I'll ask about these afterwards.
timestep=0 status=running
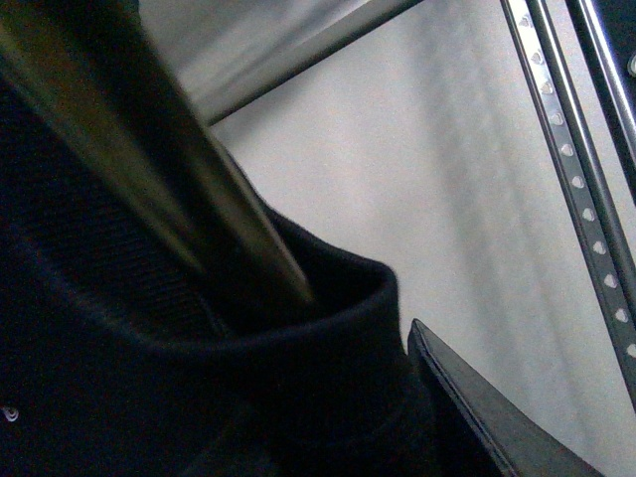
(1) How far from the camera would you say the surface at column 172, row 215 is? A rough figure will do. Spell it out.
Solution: seven centimetres
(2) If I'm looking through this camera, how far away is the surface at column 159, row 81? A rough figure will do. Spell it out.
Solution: seven centimetres
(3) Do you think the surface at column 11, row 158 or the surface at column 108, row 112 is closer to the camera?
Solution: the surface at column 108, row 112
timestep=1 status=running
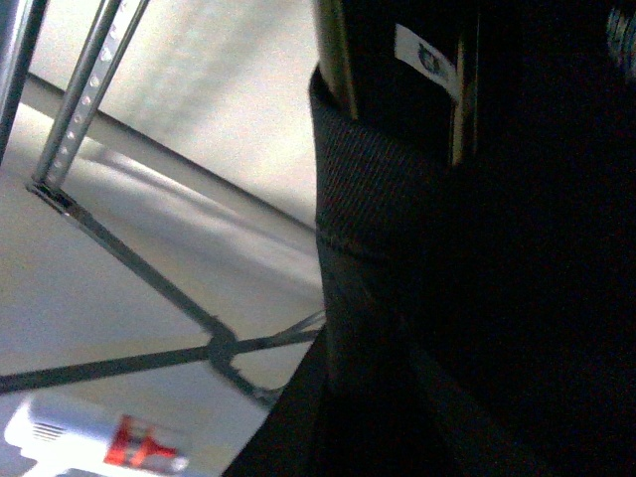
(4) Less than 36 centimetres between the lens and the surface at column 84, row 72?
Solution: no
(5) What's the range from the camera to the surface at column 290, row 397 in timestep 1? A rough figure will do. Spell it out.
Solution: seven centimetres
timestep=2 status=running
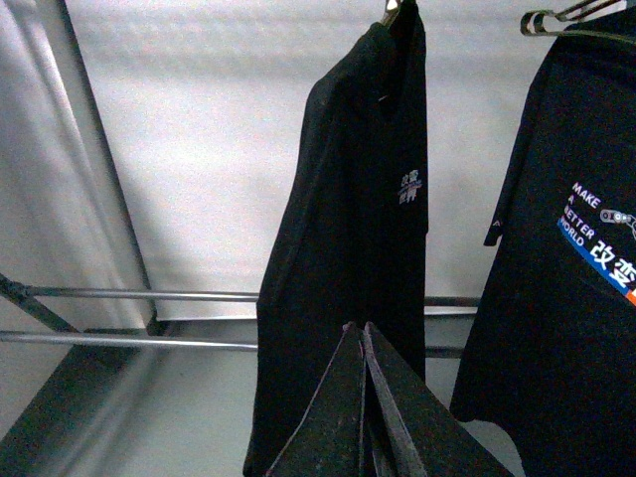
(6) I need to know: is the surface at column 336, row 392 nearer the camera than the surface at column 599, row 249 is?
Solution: yes
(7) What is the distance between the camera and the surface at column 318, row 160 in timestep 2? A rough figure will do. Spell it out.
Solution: twenty-three centimetres
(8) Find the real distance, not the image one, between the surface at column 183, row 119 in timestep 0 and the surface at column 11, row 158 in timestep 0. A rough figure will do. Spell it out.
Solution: five centimetres
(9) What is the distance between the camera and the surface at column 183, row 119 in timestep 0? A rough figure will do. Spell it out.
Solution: seven centimetres
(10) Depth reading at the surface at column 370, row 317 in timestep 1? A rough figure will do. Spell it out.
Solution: seven centimetres
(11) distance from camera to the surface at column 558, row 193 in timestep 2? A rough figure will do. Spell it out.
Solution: fifty-five centimetres
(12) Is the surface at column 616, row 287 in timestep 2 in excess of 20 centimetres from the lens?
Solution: yes
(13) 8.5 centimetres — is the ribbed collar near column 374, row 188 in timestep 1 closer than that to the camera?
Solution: yes
